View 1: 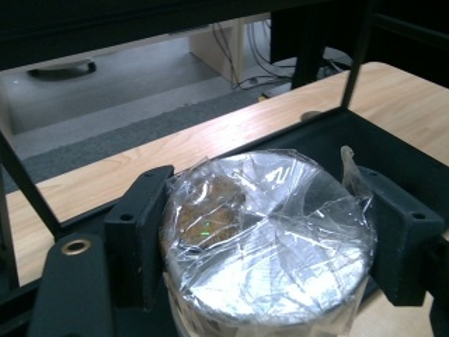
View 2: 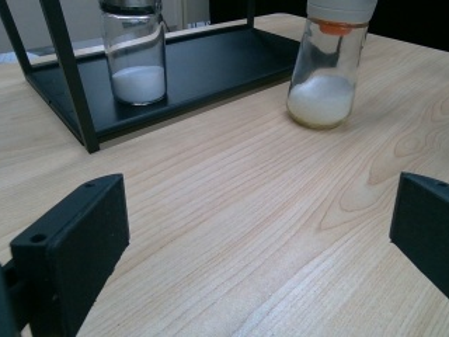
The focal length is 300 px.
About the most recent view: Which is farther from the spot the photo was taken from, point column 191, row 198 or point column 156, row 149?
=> Point column 156, row 149 sits farther back.
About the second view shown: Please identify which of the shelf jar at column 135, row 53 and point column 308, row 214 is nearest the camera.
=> Point column 308, row 214 is nearer the lens.
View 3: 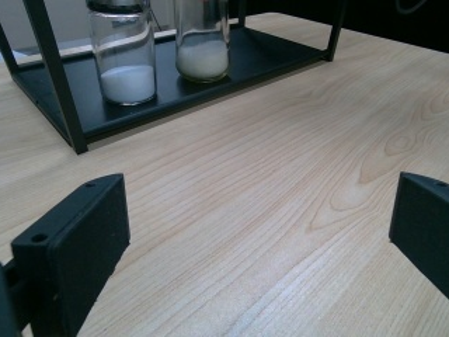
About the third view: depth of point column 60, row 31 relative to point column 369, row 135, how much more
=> About 109.1 cm.
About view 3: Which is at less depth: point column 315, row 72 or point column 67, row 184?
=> Going with point column 67, row 184.
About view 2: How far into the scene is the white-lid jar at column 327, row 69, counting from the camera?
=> 27.8 cm.
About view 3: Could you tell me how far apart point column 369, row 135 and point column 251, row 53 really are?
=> Straight line: 23.4 cm.
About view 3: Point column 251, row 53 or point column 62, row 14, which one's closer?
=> Should be point column 251, row 53.
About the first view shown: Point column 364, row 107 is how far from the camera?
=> 45.9 cm.
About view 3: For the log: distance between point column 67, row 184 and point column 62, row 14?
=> Around 146.6 cm, point to point.
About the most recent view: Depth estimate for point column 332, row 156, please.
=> It's about 27.3 cm away.
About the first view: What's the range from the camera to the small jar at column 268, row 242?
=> 6.0 cm from the camera.
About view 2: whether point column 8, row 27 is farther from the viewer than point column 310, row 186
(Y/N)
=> Y
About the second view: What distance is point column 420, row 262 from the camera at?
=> It's roughly 8.4 cm from the lens.
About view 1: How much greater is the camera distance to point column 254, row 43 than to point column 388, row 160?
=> Roughly 160.6 cm farther from the camera.
